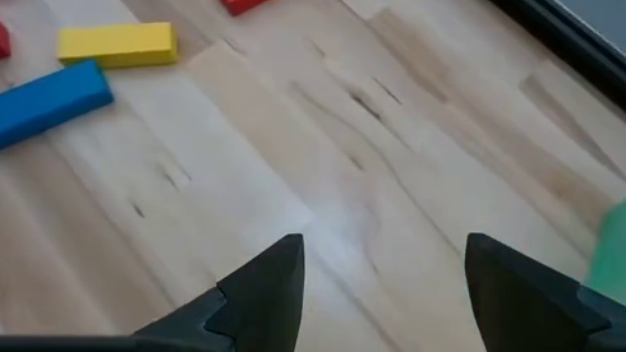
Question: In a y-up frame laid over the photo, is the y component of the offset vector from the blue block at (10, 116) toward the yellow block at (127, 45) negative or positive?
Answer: positive

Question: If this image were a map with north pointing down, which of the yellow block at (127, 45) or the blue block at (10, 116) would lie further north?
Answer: the blue block

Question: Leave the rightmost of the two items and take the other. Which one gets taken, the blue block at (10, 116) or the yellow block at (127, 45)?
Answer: the blue block

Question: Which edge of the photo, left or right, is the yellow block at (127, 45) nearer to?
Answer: left

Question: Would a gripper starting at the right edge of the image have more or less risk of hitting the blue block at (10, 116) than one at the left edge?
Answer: less

